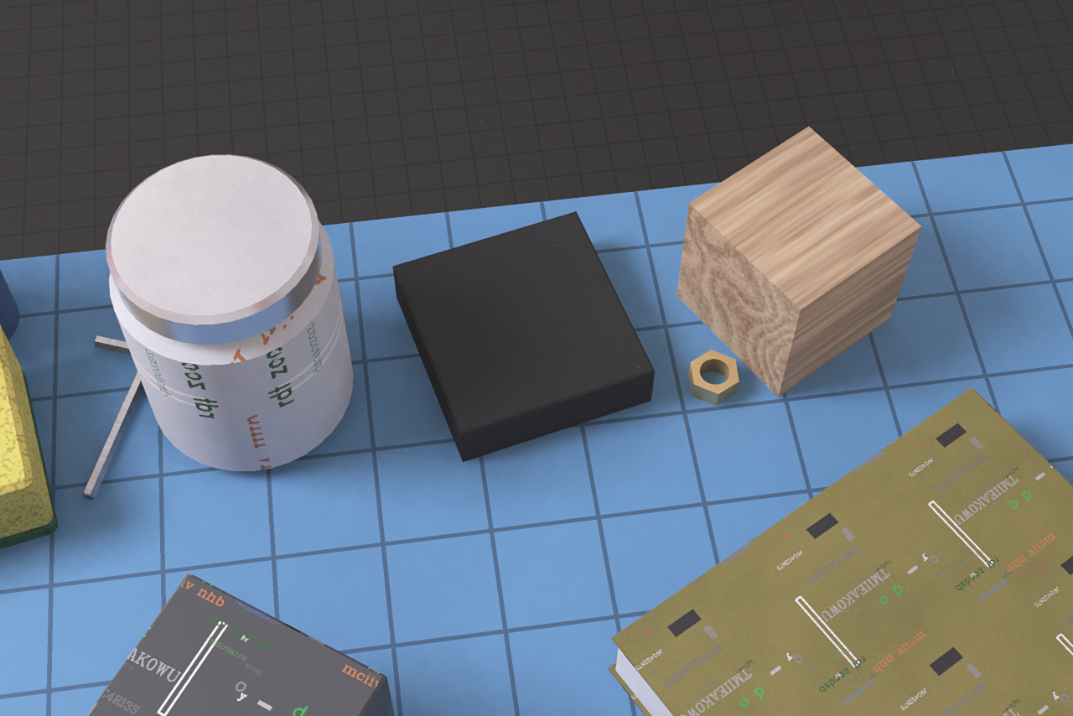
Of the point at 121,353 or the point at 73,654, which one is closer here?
the point at 73,654

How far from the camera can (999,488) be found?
0.529 meters

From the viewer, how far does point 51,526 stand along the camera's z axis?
54.3 cm

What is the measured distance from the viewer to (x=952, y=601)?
0.508 metres

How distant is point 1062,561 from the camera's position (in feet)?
1.691

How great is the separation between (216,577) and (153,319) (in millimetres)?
99

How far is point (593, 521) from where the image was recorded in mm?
551

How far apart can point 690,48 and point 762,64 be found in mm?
81

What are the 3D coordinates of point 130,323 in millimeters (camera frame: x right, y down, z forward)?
(-126, -11, 502)

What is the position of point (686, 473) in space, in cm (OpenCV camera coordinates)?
(5.2, 4.0, 56.1)

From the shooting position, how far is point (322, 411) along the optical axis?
0.547 meters

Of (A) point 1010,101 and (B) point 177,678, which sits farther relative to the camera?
(A) point 1010,101

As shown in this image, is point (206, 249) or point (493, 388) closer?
point (206, 249)

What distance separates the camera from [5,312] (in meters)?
0.579

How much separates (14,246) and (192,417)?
3.904ft

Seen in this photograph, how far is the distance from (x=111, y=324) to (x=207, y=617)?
7.11 inches

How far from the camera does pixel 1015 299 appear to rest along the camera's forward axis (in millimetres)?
601

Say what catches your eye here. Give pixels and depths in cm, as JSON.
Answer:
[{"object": "nut", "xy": [715, 365], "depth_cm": 58.0}, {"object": "jar", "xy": [231, 310], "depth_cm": 48.3}]
